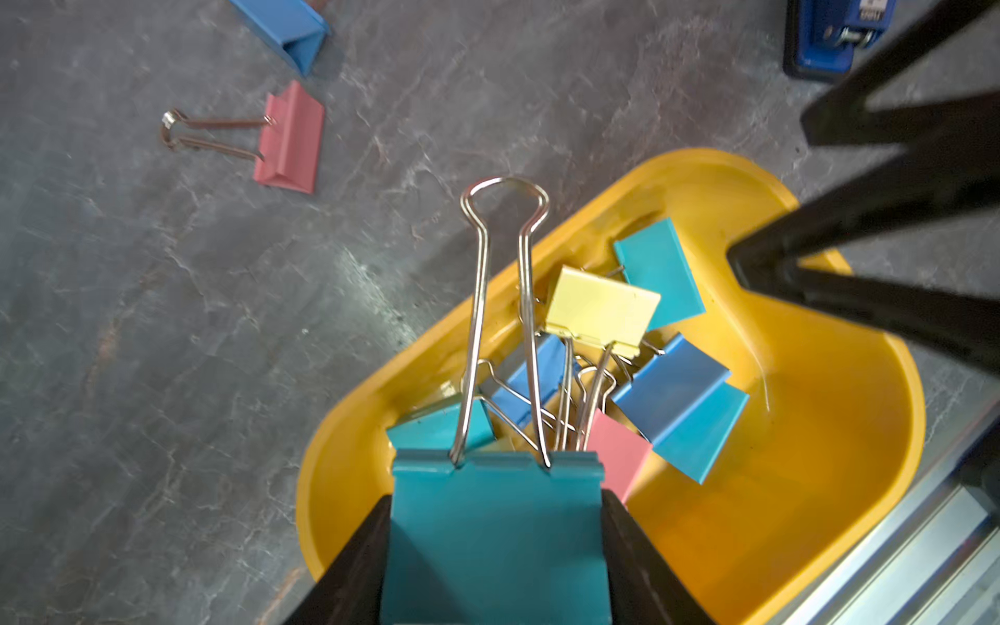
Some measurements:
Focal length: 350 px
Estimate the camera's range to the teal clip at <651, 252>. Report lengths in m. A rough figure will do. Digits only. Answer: 0.19
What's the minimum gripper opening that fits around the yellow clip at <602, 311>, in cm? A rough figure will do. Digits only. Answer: 3
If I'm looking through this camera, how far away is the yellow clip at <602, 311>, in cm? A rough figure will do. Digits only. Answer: 18
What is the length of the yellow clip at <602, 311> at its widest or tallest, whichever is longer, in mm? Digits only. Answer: 49
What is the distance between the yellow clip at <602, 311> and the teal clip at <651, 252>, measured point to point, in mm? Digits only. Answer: 45
